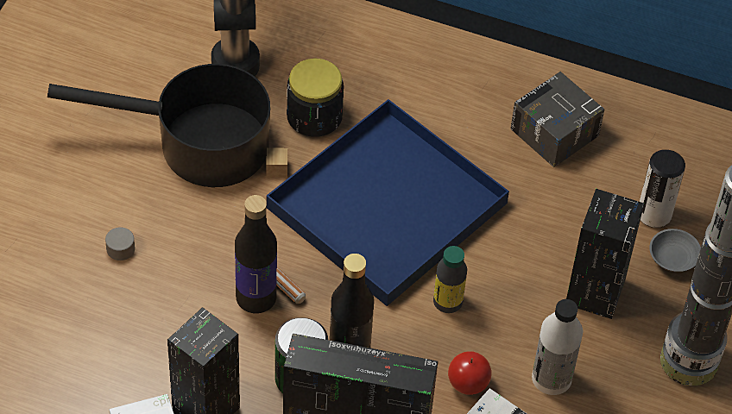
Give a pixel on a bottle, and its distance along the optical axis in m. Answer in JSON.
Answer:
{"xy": [558, 349], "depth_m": 2.851}

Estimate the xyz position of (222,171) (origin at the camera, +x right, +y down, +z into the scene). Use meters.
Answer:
(-0.218, -0.054, 3.110)

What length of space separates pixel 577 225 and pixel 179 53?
0.700 m

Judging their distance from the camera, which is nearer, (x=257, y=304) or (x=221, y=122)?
(x=257, y=304)

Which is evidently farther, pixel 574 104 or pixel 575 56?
pixel 575 56

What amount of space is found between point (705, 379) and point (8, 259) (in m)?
1.038

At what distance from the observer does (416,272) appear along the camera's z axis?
3035 millimetres

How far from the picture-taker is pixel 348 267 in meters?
2.784

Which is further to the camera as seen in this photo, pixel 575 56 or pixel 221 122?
pixel 575 56

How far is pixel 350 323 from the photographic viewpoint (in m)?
2.858

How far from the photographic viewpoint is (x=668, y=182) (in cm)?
303.3

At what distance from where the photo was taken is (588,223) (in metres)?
2.889

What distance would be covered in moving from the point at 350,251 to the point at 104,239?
1.210 ft

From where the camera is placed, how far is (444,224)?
311.4 cm

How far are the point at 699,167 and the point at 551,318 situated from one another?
495mm

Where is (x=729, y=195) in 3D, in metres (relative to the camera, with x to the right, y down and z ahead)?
(0.466, -0.015, 2.631)

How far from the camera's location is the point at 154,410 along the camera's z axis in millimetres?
2874

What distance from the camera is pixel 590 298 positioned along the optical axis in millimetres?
3007
